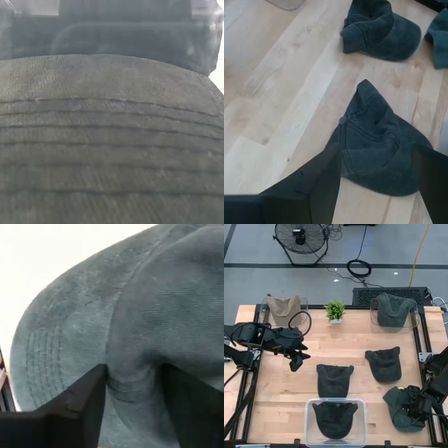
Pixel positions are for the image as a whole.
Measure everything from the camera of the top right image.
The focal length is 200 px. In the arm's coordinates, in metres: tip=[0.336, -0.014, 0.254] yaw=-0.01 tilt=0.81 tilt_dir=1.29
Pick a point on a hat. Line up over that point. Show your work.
Hat: pixel (378, 146)
Spot straight below the gripper: (321, 186)
Gap right in the image ≈ 0.082 m
Gap up in the image ≈ 0.059 m
Image right, in the arm's axes = (cos(yaw), sin(yaw)) = (cos(-0.01), sin(-0.01)) = (1.000, -0.010)
Image up, in the arm's axes = (-sin(yaw), cos(yaw)) = (0.010, 1.000)
Move = gap right × image right + gap up × image up = 0.082 × (1.000, -0.010) + 0.059 × (0.010, 1.000) = (0.083, 0.058) m
Target = tip + move = (0.336, -0.014) + (0.083, 0.058) = (0.419, 0.044) m
Length of the move = √(0.083² + 0.058²) = 0.101 m
Lined up to begin with (within 0.02 m)? 0.101 ≥ 0.02, so no
